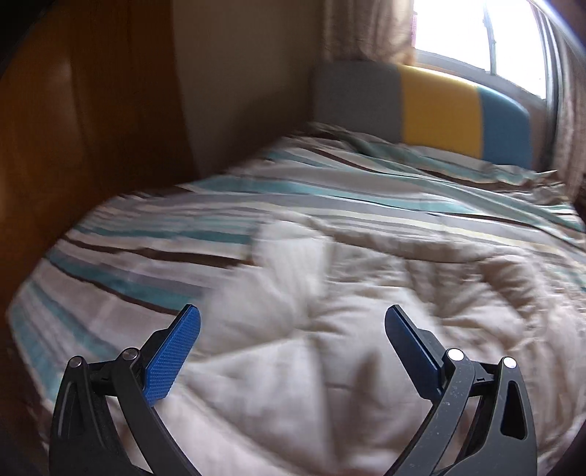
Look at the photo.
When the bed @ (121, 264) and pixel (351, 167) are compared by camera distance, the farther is pixel (351, 167).
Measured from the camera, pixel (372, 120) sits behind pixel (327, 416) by 0.648 meters.
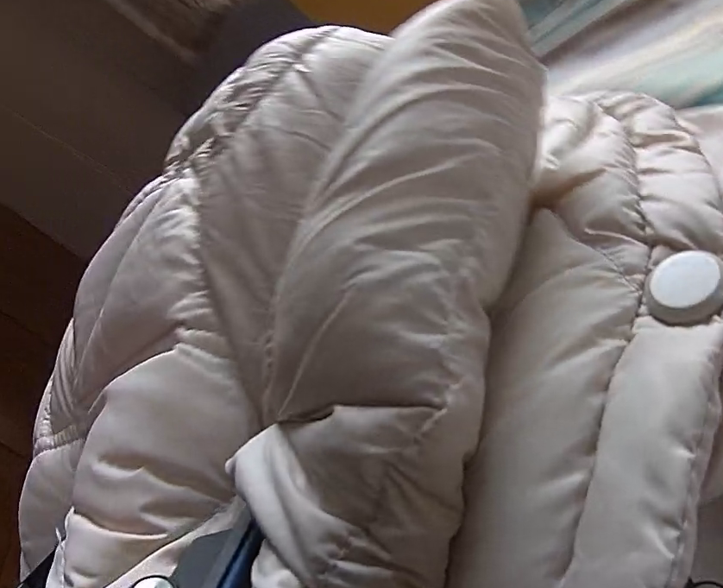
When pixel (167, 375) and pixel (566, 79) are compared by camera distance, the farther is pixel (566, 79).
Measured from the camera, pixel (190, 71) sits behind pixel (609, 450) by 1.268 meters.
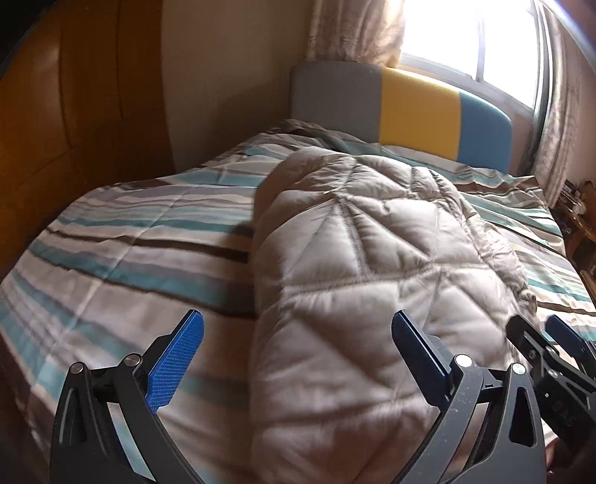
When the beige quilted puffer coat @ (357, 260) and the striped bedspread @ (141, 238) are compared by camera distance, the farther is the striped bedspread.
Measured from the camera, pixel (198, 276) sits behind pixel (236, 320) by 0.040 meters.
